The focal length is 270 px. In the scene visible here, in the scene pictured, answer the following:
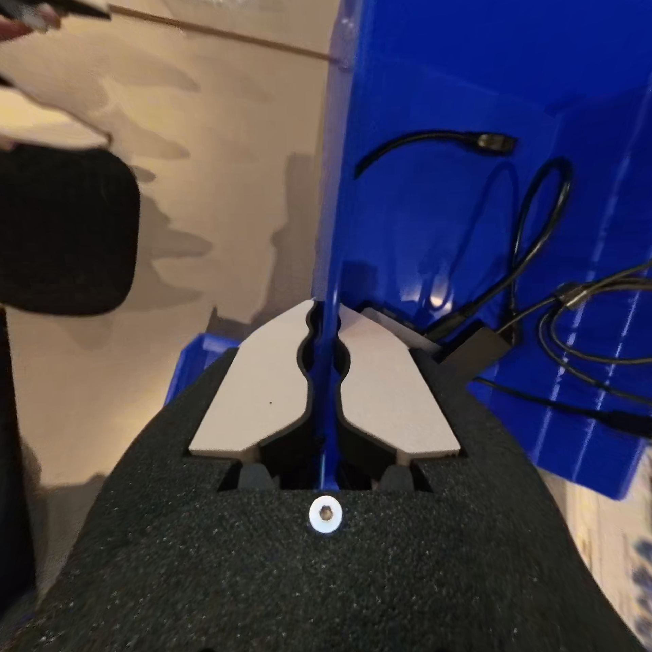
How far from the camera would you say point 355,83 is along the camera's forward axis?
0.091 m

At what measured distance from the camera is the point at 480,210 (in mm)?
207

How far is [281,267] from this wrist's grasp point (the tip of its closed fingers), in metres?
0.246

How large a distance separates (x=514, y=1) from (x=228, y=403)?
0.710 ft

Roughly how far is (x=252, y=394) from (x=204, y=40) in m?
0.462

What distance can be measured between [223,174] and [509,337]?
0.364 meters

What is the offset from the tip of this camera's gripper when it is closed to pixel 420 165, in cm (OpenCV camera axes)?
(6.6, -10.1, 4.7)

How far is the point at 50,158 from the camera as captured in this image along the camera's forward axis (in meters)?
0.277

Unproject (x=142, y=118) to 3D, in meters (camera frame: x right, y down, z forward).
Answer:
(-0.212, -0.240, 0.316)

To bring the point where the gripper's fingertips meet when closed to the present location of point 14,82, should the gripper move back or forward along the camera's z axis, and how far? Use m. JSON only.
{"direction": "forward", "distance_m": 0.138}

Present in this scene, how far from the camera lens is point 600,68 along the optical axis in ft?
0.515

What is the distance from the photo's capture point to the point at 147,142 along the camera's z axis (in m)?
0.319

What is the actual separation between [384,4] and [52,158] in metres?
0.339

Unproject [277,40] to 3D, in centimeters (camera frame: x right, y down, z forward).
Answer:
(-6.2, -36.9, 35.4)

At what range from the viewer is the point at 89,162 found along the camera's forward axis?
0.288 meters

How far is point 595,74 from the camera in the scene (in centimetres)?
16.0

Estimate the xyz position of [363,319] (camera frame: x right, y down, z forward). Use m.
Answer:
(0.015, -0.003, 0.110)

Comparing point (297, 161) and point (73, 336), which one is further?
point (297, 161)

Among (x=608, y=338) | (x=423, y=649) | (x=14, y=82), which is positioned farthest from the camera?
(x=14, y=82)

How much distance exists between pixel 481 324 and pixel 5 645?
0.582 metres

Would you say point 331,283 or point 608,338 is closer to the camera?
point 331,283

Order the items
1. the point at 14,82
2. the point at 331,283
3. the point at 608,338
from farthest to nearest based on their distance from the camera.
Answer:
the point at 14,82
the point at 608,338
the point at 331,283

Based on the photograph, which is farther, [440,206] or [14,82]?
[14,82]

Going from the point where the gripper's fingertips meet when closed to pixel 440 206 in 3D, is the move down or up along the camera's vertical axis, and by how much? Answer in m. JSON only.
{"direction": "up", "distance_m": 0.077}

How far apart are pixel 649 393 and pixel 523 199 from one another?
0.151m

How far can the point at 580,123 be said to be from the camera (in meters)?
0.186

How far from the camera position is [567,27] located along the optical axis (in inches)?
5.46
